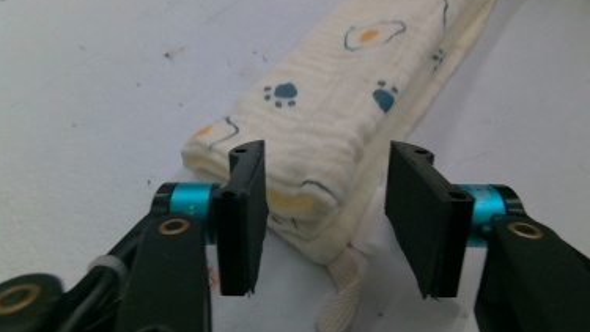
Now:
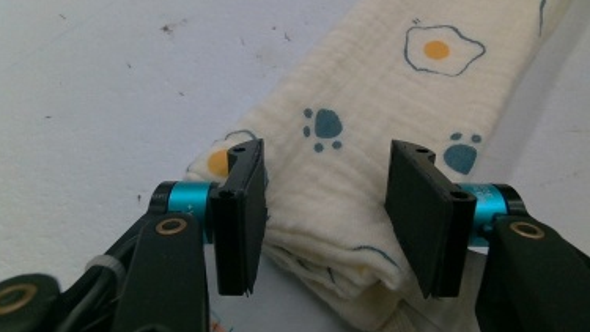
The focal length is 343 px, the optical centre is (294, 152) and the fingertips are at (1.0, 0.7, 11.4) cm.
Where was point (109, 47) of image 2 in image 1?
[121, 71]
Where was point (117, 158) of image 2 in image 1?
[131, 154]
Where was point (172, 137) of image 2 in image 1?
[174, 137]
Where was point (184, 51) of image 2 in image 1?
[182, 72]
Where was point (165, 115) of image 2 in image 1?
[169, 121]
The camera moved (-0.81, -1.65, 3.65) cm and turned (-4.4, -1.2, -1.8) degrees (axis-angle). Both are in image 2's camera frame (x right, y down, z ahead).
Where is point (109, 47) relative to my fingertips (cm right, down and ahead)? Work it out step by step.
Same point in image 1: (121, 71)
Lens distortion: small
Without the rotation = (121, 71) rotated by (4.4, 1.2, 1.8) degrees = (129, 38)
Disparity in x = 129 − 109 = 20 px
Pixels from centre = 129 − 294 = -165 px
Depth = (focal length × move right − pixels from centre × move ahead) / disparity = (343 × (-0.81) − (-165) × 3.65) / 20 = (-277.83 − (-602.25)) / 20 = 324.42 / 20 = 16.2 cm
Right of the camera = (x − centre x) × depth / focal length = (109 − 294) × 16.2 / 343 = -8.7 cm
Down from the camera = (y − centre y) × depth / focal length = (47 − 152) × 16.2 / 343 = -5.0 cm
From the fingertips = (right, down, depth) − fingertips = (-8.7, -5.0, 16.2) − (1.0, 0.7, 11.4) = (-9.7, -5.7, 4.8) cm
Between the fingers? no
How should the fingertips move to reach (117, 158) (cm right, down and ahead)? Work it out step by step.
Same point in image 1: (131, 154)
Lens distortion: small
Without the rotation = (131, 154) rotated by (4.4, 1.2, 1.8) degrees = (140, 123)
Disparity in y = 123 − 158 = -35 px
Pixels from centre = 123 − 152 = -29 px
Depth = (focal length × move down − pixels from centre × move ahead) / disparity = (343 × (-1.65) − (-29) × 3.65) / (-35) = (-565.95 − (-105.85)) / (-35) = -460.1 / (-35) = 13.1 cm
Right of the camera = (x − centre x) × depth / focal length = (117 − 294) × 13.1 / 343 = -6.8 cm
Down from the camera = (y − centre y) × depth / focal length = (158 − 152) × 13.1 / 343 = 0.2 cm
From the fingertips = (right, down, depth) − fingertips = (-6.8, 0.2, 13.1) − (1.0, 0.7, 11.4) = (-7.8, -0.5, 1.7) cm
Between the fingers? no
